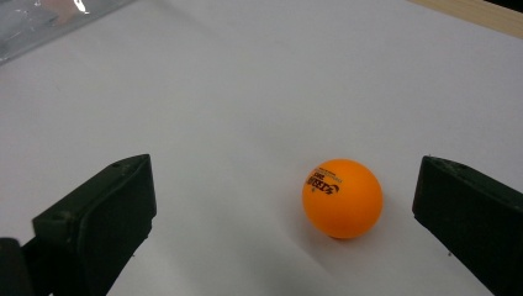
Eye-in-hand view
Not the length, the width: how wide is the glossy orange ball? Give it in m. Return JSON.

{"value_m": 0.037}

For this image, determine the depth of the glossy orange ball. Give it in m. Return JSON.

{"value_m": 0.120}

